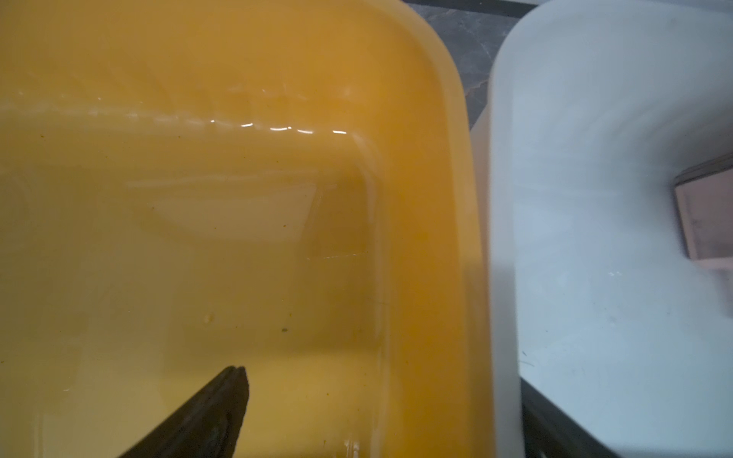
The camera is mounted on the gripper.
I need the actual distance from the surface at (x=191, y=316) to the surface at (x=76, y=128), not the on-screen one. Round it.
12 cm
How far does the camera sit from the surface at (x=620, y=18)? Round it.
11 cm
For this photo, is the surface at (x=503, y=107) or the surface at (x=75, y=95) closer to the camera?
The surface at (x=503, y=107)
If I'm looking through this camera, how far away is the surface at (x=635, y=242)? Round it.
16 cm
Depth of the surface at (x=191, y=316) from the viewer? Round it.
13 cm
Determine whether the surface at (x=480, y=412) is located at a distance greater than 11 cm from the camera. (yes/no)
No
How far off is the surface at (x=76, y=128) from whoever took this picture? Round it.
14 cm
Estimate the distance that separates the surface at (x=635, y=242) and the surface at (x=75, y=95). Round it.
33 cm
